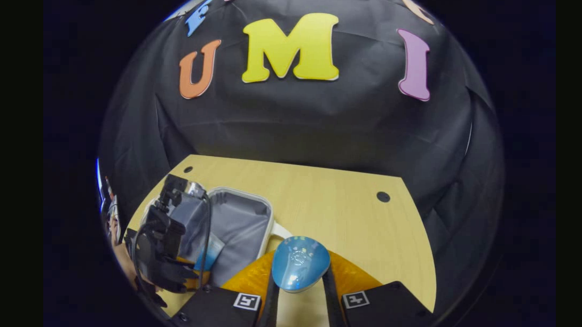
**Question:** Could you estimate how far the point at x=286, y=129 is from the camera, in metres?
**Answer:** Estimated at 0.668 metres.

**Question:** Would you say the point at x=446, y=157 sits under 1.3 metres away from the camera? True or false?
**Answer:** true

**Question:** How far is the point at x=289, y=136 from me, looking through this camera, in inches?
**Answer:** Roughly 27.0 inches from the viewpoint.

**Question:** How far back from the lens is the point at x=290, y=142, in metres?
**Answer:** That's 0.697 metres.

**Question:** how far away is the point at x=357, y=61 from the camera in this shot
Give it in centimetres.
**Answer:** I'd say 47.6 centimetres.

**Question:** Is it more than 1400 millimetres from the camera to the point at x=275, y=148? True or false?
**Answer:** false

